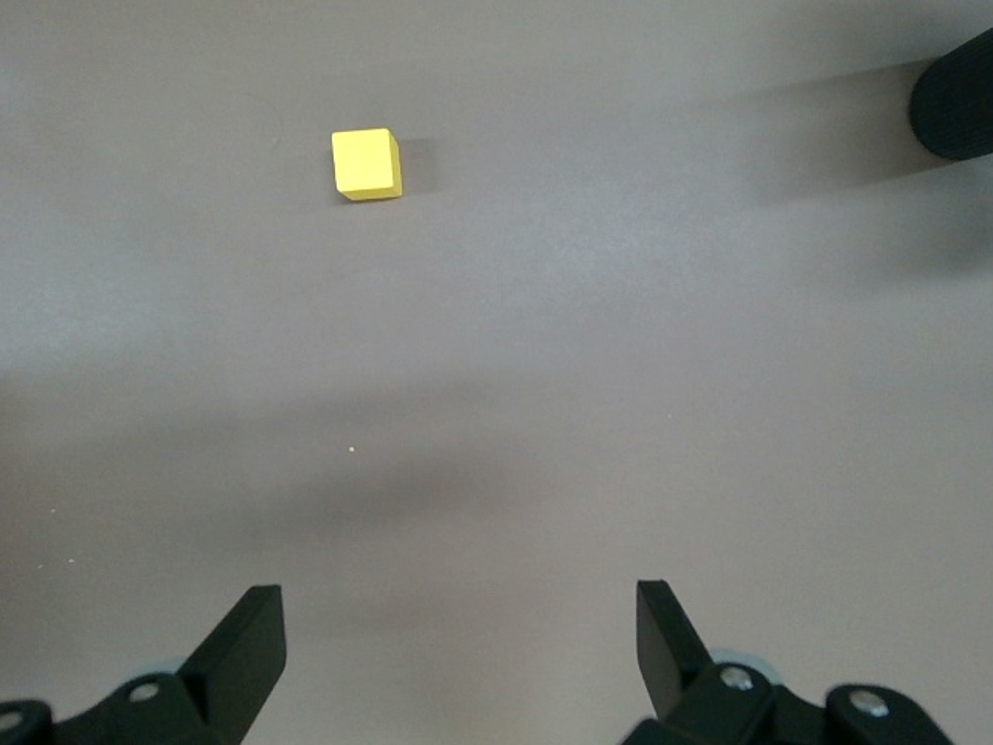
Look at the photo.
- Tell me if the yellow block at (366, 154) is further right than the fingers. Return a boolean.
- False
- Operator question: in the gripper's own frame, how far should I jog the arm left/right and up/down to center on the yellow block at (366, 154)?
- Move the gripper 99 millimeters left and 205 millimeters up.
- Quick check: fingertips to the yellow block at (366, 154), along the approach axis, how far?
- 370 millimeters more.
